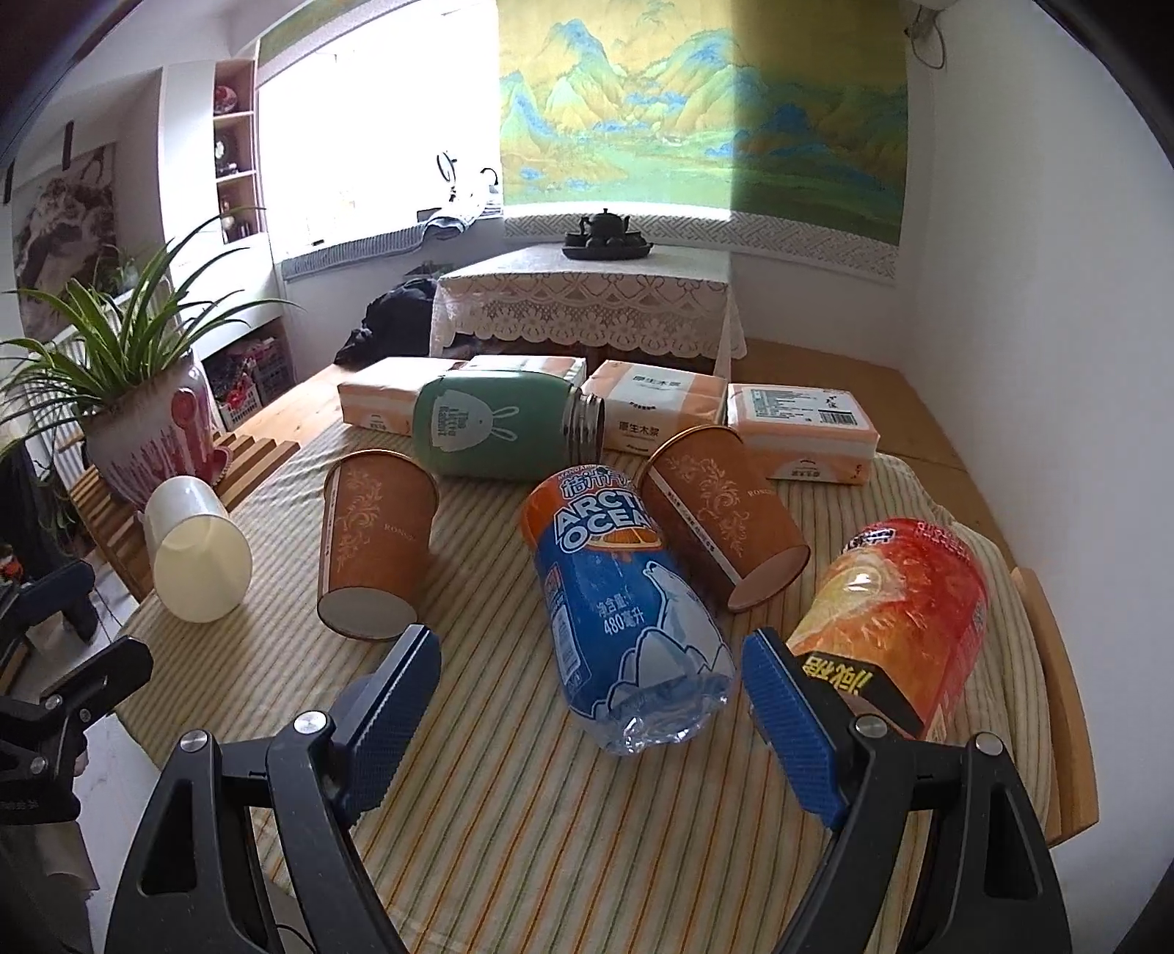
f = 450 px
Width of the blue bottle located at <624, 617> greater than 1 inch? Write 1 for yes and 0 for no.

1

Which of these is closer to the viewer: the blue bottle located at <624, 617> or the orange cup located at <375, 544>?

The blue bottle.

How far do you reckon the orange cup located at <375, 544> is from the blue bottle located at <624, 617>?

Approx. 124 millimeters.

